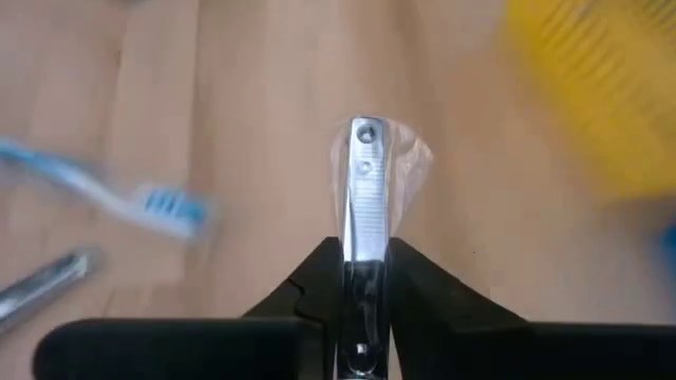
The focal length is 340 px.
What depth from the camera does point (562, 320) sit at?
162 millimetres

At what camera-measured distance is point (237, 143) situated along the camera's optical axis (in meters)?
0.189

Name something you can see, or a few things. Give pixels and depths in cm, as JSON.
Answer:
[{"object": "silver nail clipper", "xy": [367, 185], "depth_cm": 10.9}]

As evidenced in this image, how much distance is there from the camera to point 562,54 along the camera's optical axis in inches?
8.26

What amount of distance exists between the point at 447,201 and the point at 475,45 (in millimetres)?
105

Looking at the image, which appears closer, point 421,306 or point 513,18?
point 421,306

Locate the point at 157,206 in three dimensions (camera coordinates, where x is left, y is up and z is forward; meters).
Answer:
(0.089, -0.008, 0.171)

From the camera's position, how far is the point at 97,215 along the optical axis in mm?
175

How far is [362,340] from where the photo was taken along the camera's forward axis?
9.1cm

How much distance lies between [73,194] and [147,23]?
0.116m

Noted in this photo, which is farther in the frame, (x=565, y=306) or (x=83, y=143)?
(x=83, y=143)

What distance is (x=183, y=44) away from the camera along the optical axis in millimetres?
211

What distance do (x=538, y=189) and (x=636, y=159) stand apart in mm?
59

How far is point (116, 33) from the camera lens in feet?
0.700

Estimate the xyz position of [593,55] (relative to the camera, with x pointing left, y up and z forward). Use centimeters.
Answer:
(-15.9, 8.4, 20.9)

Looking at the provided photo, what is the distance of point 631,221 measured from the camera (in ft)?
0.581

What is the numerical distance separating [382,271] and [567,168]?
150mm

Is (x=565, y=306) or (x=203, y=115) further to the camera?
(x=203, y=115)
